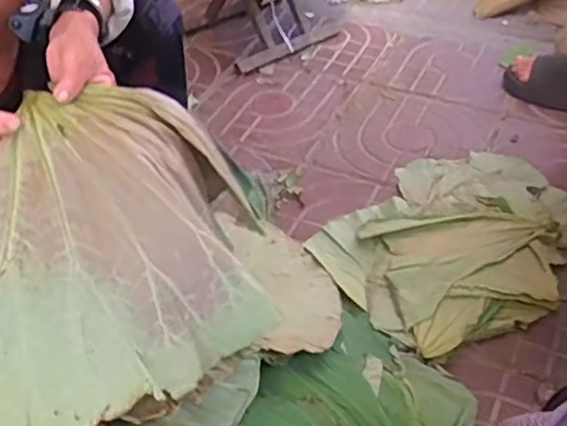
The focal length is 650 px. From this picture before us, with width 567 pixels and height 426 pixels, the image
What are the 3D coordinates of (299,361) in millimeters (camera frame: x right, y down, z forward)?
(20, 187, 800)

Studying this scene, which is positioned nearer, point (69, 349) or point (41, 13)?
point (69, 349)

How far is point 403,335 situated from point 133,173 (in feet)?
1.606

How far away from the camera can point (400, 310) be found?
973 millimetres

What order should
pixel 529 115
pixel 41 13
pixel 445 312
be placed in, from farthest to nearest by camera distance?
pixel 529 115 > pixel 445 312 > pixel 41 13

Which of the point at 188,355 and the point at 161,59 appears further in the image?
the point at 161,59

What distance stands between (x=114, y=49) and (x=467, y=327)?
2.089 ft

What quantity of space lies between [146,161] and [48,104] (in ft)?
0.402

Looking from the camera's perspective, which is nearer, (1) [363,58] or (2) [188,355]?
(2) [188,355]

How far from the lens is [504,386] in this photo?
2.946 ft

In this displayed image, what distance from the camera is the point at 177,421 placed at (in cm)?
69.3

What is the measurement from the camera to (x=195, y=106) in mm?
1406

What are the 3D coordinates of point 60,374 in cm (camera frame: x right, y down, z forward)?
(-20.2, 14.6, 57.5)

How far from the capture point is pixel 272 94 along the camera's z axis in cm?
145.2

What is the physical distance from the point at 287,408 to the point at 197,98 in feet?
2.814

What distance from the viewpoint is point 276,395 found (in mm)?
758

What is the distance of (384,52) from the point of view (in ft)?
5.096

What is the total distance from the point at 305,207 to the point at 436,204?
231 mm

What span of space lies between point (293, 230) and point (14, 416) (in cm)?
67.1

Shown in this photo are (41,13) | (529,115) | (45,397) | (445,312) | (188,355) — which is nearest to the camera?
(45,397)

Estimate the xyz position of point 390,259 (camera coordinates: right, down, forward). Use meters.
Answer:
(0.173, 0.077, 1.049)

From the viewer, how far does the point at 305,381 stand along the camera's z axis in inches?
30.77

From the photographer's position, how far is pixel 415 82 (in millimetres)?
1471
